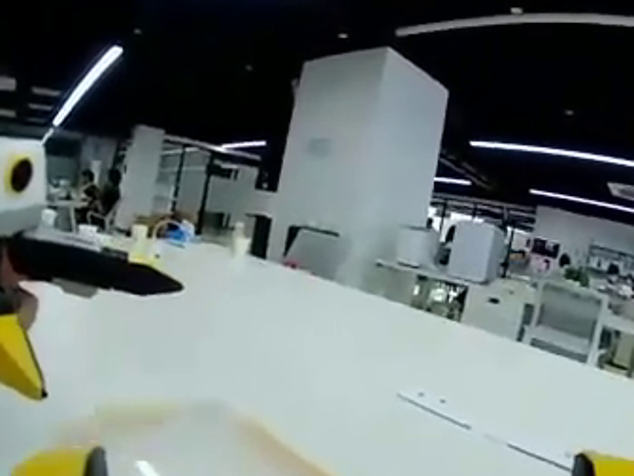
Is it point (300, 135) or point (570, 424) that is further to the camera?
point (300, 135)

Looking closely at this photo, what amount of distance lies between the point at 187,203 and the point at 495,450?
19.560ft

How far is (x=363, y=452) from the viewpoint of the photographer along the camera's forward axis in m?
0.356

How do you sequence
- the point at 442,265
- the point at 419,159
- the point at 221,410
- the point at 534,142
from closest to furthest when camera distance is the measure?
the point at 221,410, the point at 442,265, the point at 419,159, the point at 534,142

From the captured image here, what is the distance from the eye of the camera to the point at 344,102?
3370 millimetres

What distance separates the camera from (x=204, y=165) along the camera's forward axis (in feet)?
19.352

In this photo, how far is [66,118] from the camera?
594.7 cm

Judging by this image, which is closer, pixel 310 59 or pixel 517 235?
pixel 310 59

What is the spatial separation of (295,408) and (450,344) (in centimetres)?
51.2

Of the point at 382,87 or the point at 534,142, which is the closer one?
the point at 382,87

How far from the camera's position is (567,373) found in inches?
28.09

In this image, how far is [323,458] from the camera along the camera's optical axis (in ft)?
1.111

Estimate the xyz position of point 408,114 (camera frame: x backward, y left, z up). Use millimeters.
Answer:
(-3396, -803, 1122)

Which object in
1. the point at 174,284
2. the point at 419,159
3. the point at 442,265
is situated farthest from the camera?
the point at 419,159

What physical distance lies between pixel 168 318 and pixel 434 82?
368.0 centimetres

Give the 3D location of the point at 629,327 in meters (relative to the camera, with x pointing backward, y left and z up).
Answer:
(-1.739, -1.801, -0.461)

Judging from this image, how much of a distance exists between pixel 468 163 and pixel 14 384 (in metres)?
5.826

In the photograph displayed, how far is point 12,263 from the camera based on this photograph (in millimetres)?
226

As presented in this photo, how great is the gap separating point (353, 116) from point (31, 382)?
11.046 feet

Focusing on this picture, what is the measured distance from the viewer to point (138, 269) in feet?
0.900

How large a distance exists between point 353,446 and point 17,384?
331 millimetres

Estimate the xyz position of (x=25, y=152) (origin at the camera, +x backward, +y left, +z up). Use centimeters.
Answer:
(-20.3, 18.7, 6.1)

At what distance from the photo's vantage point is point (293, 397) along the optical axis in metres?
0.462
